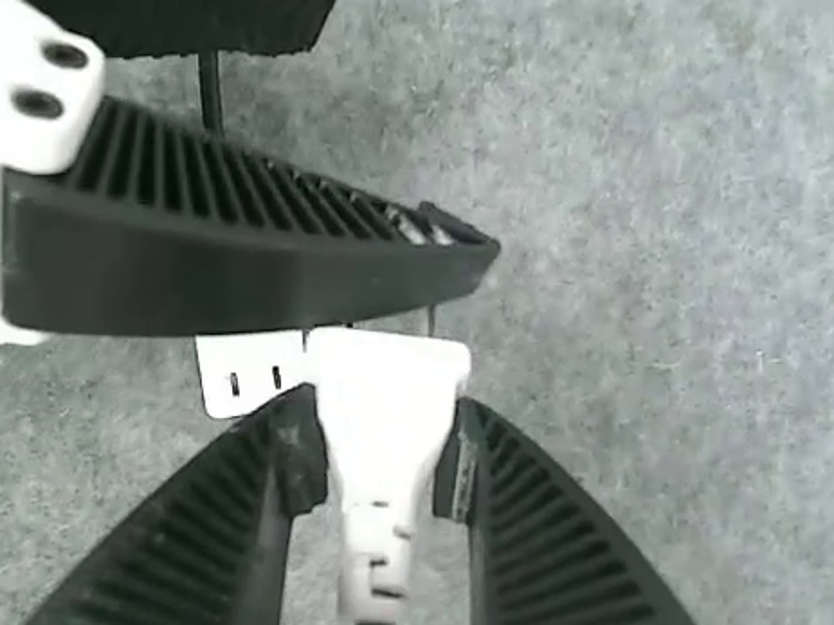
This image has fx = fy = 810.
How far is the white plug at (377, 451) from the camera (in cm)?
11.7
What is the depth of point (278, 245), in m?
0.10
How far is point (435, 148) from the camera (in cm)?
26.3
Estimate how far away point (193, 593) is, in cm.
8.8
